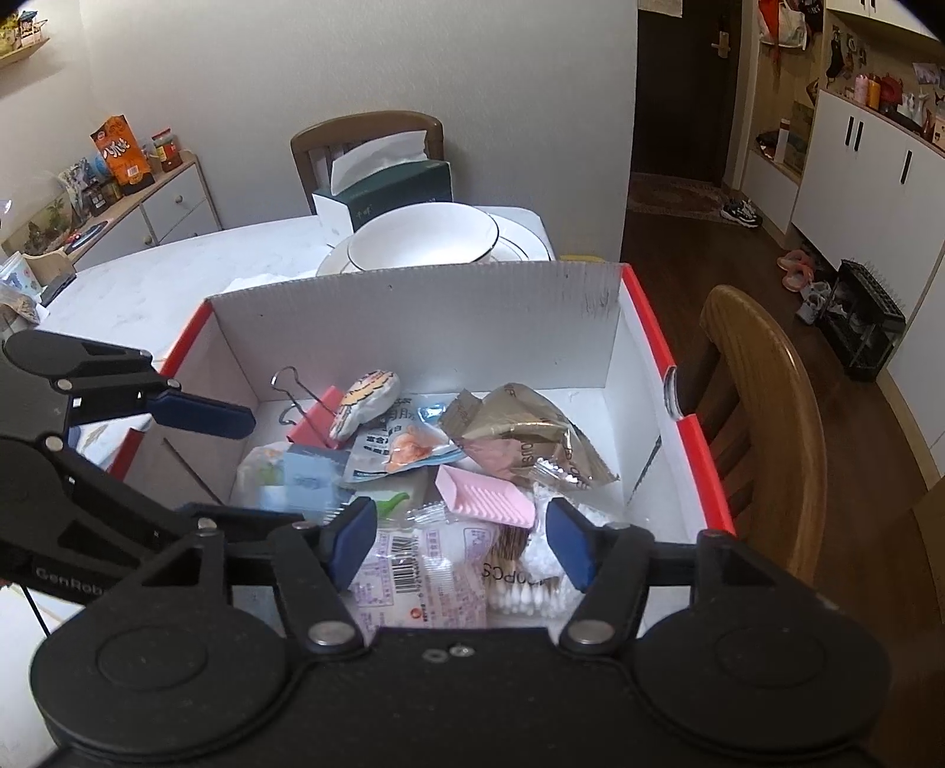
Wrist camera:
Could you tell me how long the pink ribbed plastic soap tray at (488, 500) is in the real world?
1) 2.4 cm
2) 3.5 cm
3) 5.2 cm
3)
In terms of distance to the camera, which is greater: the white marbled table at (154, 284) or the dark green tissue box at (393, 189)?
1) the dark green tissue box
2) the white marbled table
2)
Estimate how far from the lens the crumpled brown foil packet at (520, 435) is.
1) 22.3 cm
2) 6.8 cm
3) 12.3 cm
1)
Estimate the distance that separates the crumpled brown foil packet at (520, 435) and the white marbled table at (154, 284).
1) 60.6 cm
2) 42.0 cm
1)
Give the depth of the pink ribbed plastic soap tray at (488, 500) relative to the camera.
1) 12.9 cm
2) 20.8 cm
2)
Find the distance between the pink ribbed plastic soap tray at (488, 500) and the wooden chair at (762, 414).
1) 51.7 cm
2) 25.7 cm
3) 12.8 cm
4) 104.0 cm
2)
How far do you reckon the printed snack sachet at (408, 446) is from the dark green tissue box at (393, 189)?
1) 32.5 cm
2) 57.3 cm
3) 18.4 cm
1)
